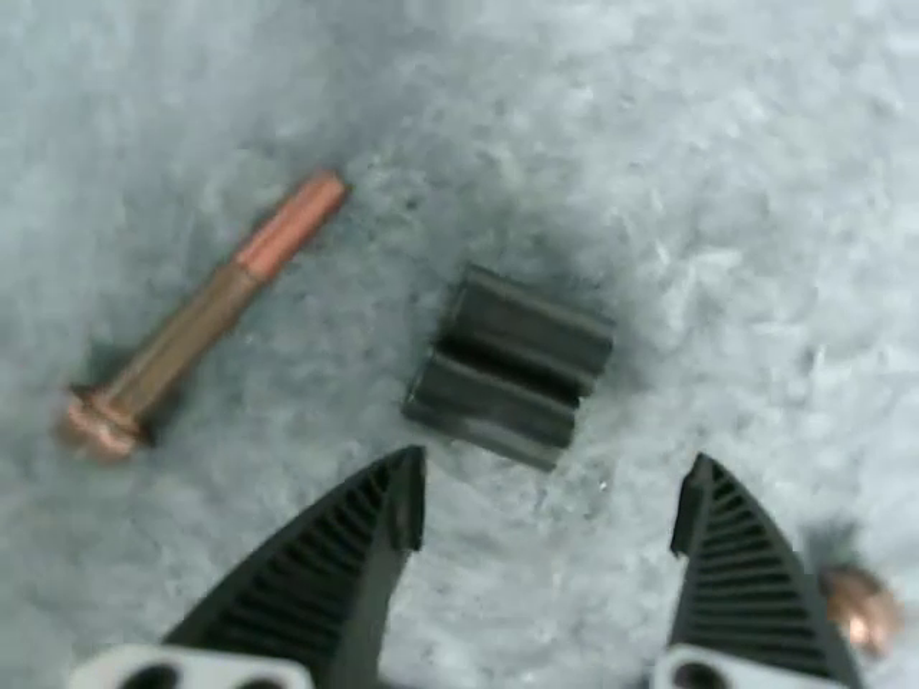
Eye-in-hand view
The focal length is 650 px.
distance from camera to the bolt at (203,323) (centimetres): 13.0
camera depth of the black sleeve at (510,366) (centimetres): 13.3
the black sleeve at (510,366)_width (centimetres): 3.3
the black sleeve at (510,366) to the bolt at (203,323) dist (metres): 0.062
